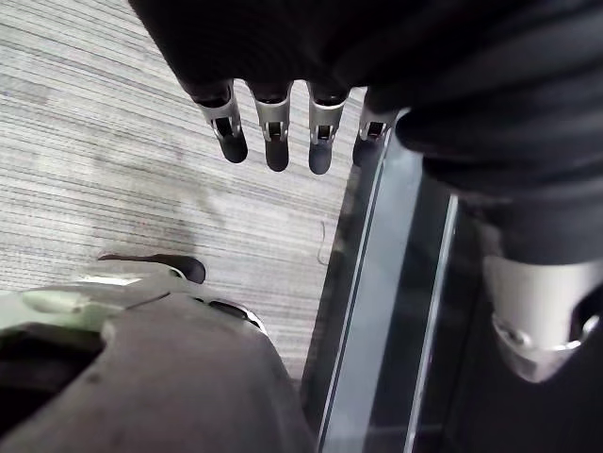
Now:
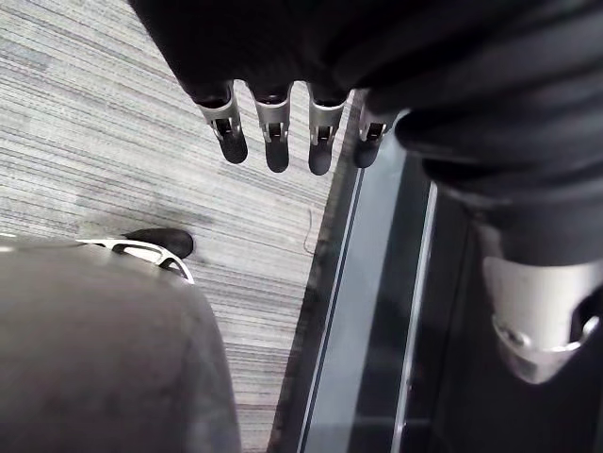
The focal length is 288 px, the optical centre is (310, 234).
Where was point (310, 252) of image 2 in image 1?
[324, 264]
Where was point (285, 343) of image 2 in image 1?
[300, 352]
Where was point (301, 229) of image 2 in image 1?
[315, 242]
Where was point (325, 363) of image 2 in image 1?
[340, 381]
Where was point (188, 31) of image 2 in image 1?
on the gripper
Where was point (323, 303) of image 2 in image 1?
[337, 321]
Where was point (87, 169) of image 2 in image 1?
[99, 200]
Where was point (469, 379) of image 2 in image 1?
[484, 390]
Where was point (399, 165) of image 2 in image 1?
[417, 176]
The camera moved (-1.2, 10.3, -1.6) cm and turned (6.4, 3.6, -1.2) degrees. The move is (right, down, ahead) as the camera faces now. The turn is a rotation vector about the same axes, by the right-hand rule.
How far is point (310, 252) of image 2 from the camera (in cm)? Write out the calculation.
Same point in image 1: (324, 264)
Lens distortion: small
Corrected for the turn = (324, 264) rotated by (-6.4, -3.6, 1.2) degrees = (305, 297)
Disparity in y = 297 - 252 = 45 px
Pixels from centre = 297 - 234 = 63 px
Depth = (focal length · move down - pixels from centre · move ahead) / disparity = (288 · 10.3 - 63 · (-1.6)) / 45 = (2966.4 - (-100.8)) / 45 = 3067.2 / 45 = 68.2 cm
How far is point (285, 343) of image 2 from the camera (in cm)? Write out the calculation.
Same point in image 1: (300, 352)
Lens distortion: small
Corrected for the turn = (300, 352) rotated by (-6.4, -3.6, 1.2) degrees = (278, 392)
Disparity in y = 392 - 343 = 49 px
Pixels from centre = 392 - 234 = 158 px
Depth = (focal length · move down - pixels from centre · move ahead) / disparity = (288 · 10.3 - 158 · (-1.6)) / 49 = (2966.4 - (-252.8)) / 49 = 3219.2 / 49 = 65.7 cm
